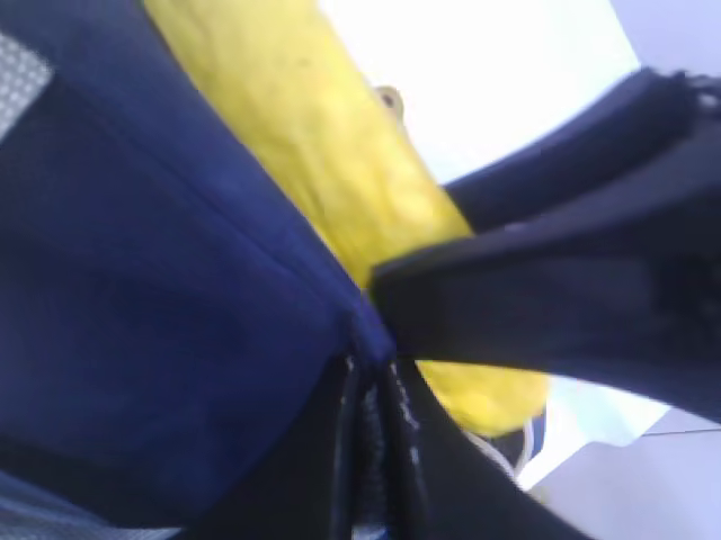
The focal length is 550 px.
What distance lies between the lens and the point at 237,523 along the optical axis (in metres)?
0.068

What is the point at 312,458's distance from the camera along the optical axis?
0.277ft

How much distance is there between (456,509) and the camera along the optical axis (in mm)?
71

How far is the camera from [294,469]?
0.081 m

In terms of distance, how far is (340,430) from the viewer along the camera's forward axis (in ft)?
0.300

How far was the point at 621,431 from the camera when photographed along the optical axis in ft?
1.578

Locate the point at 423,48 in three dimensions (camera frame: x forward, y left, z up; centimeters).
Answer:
(45.1, -5.0, 16.5)

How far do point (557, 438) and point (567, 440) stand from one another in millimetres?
12

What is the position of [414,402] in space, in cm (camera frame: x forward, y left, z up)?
(10.2, -1.0, -2.8)

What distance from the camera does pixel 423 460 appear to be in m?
0.084

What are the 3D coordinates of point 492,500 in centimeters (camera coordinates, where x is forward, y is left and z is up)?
(7.3, -1.7, -3.3)

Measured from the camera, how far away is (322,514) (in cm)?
7.1

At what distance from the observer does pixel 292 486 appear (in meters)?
0.077
